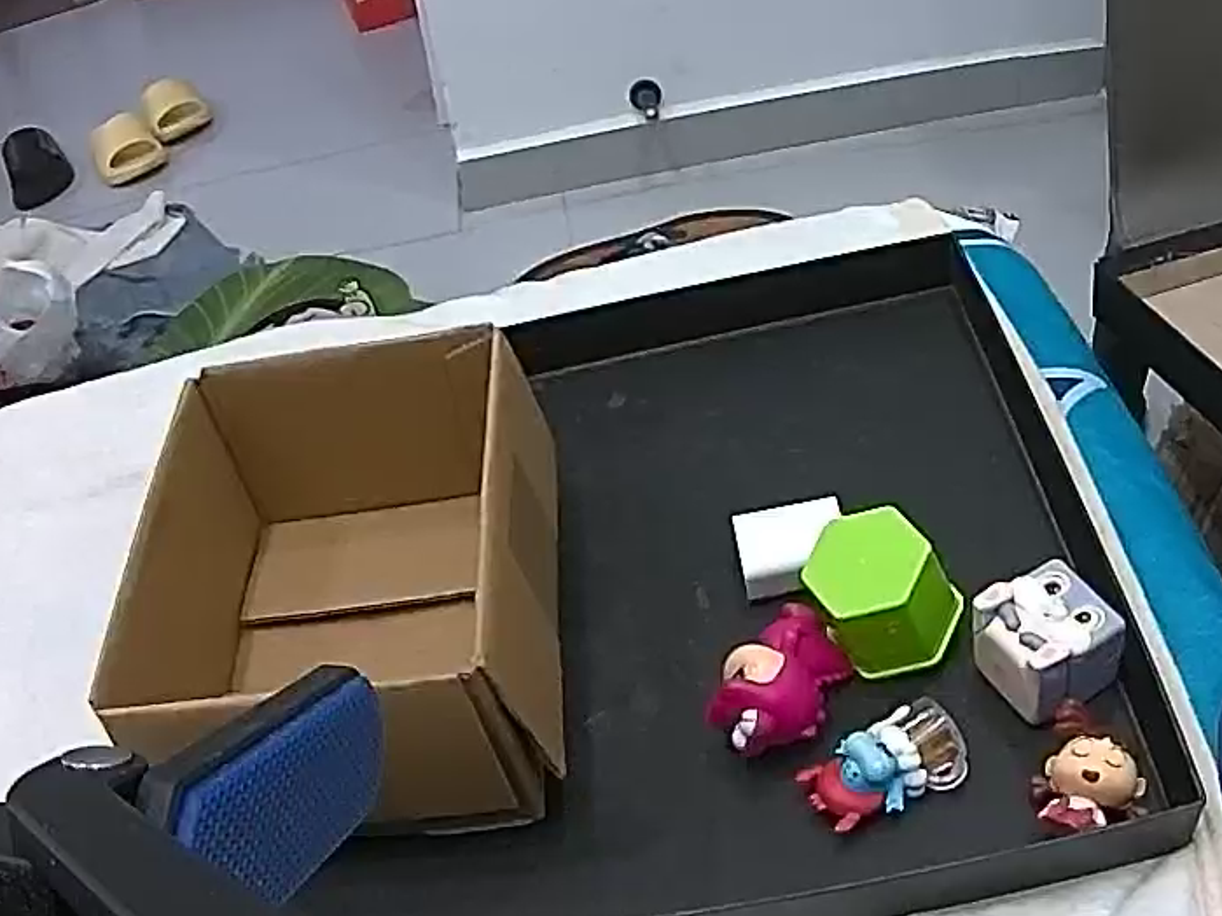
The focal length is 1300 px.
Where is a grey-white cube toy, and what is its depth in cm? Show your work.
Position in the image: (1044, 637)
Edges: (982, 675), (1105, 602)
Apparent size = sqrt((1105 - 982)**2 + (675 - 602)**2) = 143 px
Actual size ~ 5.5 cm
Depth = focal length * actual size / apparent size = 1300 * 5.5 / 143 = 50.0 cm
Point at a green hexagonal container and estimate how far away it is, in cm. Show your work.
Position in the image: (881, 593)
Edges: (837, 519), (932, 666)
Apparent size = sqrt((932 - 837)**2 + (666 - 519)**2) = 175 px
Actual size ~ 7.1 cm
Depth = focal length * actual size / apparent size = 1300 * 7.1 / 175 = 52.7 cm
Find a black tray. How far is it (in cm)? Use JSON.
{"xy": [687, 348], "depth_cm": 69.4}
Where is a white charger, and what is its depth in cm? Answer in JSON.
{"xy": [778, 541], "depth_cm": 55.8}
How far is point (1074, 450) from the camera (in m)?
0.567
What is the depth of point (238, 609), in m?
0.554
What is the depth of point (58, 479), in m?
0.666
